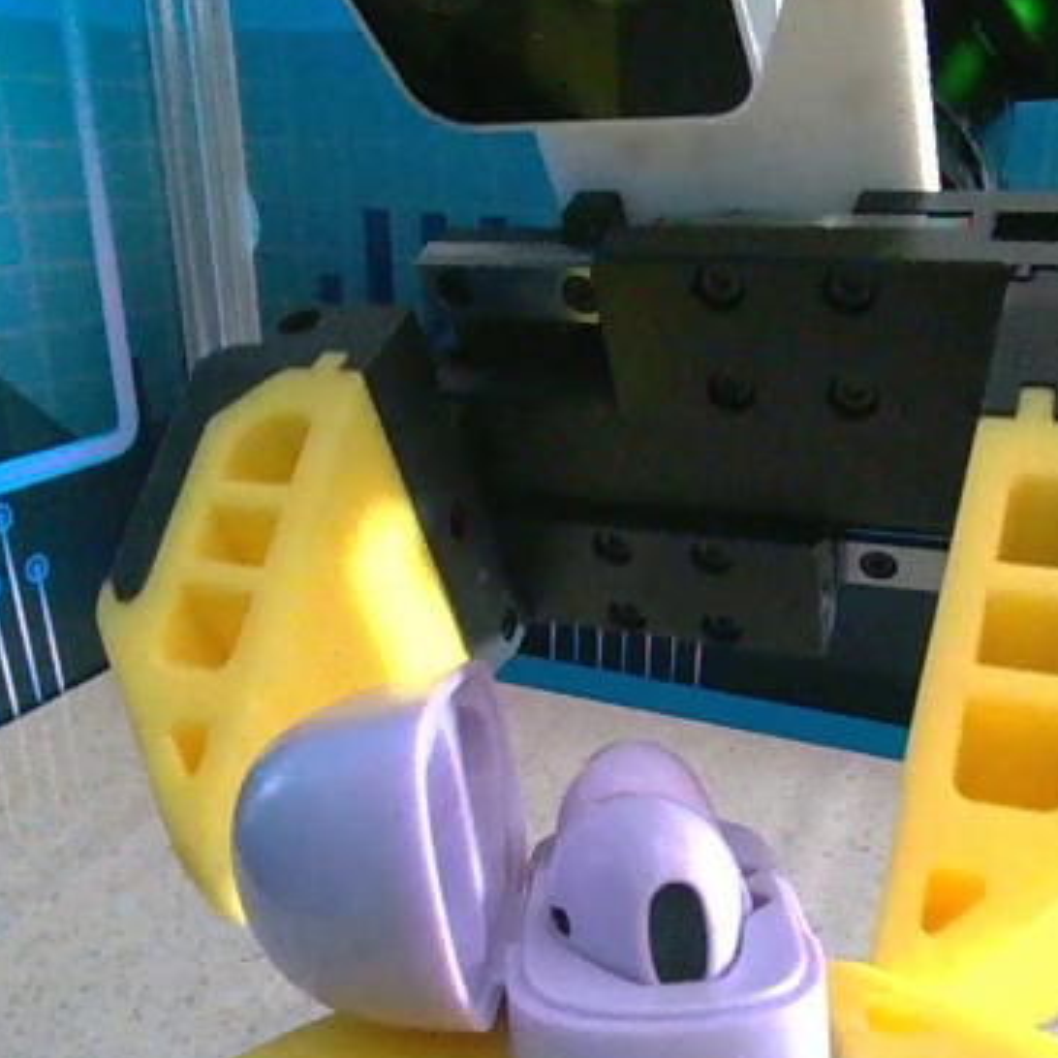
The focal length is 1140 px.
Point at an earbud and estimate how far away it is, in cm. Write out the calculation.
Location: (649, 890)
Opposite edges: (551, 878), (744, 900)
Apparent size = sqrt((744 - 551)^2 + (900 - 878)^2) = 194 px
Physical size: about 1.2 cm
Distance = focal length * physical size / apparent size = 1140 * 1.2 / 194 = 7.1 cm
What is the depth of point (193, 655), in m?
0.130
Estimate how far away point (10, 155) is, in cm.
64.7
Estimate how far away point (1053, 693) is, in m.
0.101
